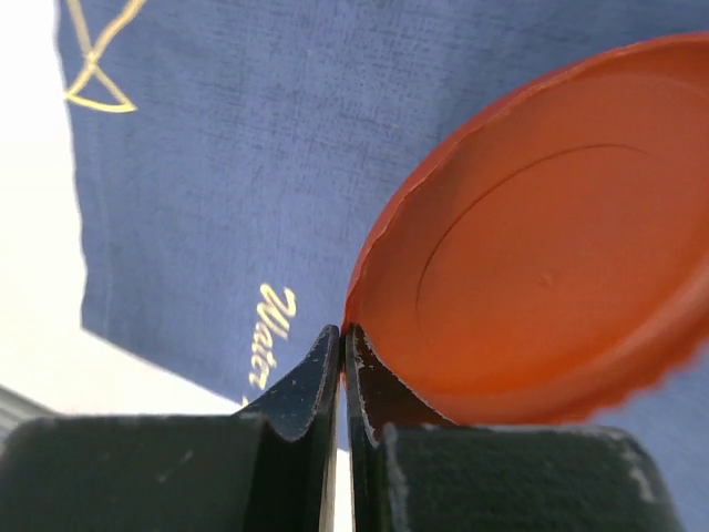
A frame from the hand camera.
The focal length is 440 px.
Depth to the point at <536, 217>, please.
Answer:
6.2 inches
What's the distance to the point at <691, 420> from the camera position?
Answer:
8.3 inches
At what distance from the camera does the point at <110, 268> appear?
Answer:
11.8 inches
